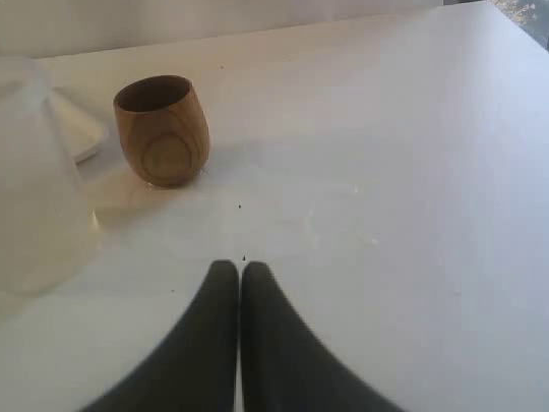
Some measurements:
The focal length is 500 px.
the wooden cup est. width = 3 in
